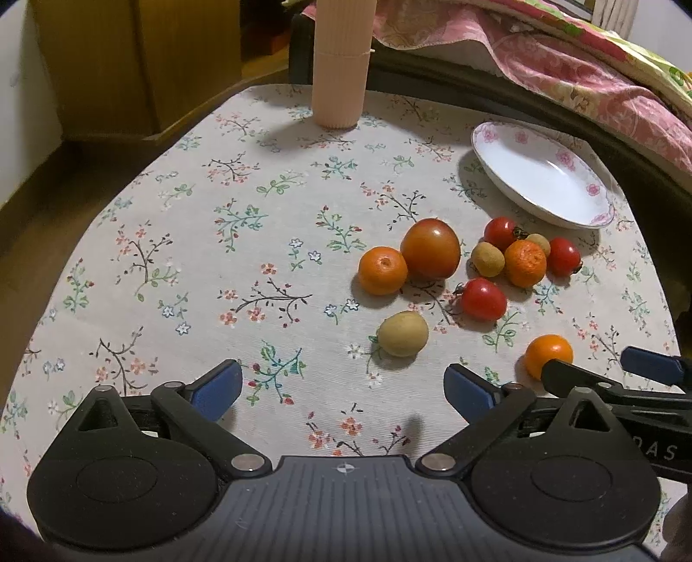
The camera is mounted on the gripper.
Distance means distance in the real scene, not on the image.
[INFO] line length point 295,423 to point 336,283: 9.5 centimetres
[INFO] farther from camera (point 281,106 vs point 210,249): Point 281,106
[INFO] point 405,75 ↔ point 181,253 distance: 32.7 centimetres
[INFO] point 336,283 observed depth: 21.5 centimetres
